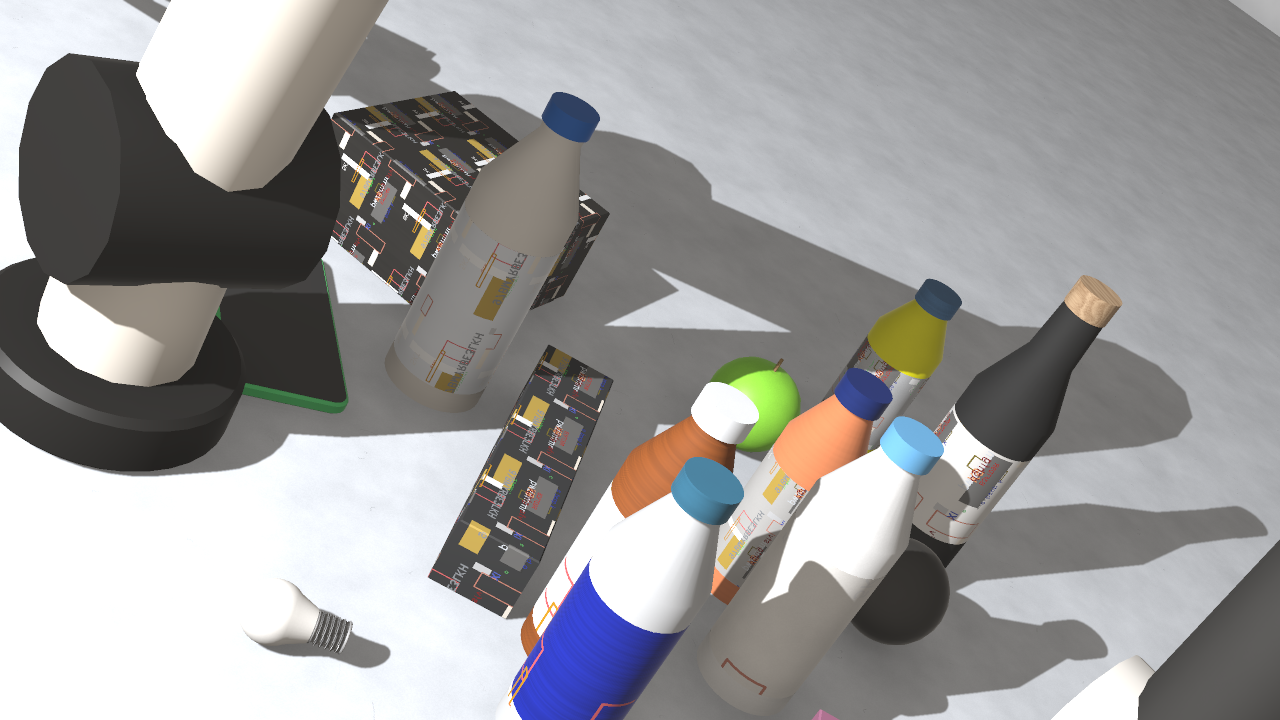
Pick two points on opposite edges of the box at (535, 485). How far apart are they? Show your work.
Physical span ≈ 4.8 cm
Endpoints: (486, 461), (564, 500)
Span in the image = √((564 − 486)² + (500 − 461)²) = 87 px
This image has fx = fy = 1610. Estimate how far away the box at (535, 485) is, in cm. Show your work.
Distance from the camera = focal length × physical span ÷ span in the image = 1610 × 4.8 ÷ 87 = 88.8 cm
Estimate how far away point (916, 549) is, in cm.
97.2
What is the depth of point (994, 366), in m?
1.021
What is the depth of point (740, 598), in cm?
87.5
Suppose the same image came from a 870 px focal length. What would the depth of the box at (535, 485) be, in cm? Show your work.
Distance from the camera = focal length × physical span ÷ span in the image = 870 × 4.8 ÷ 87 = 48.0 cm
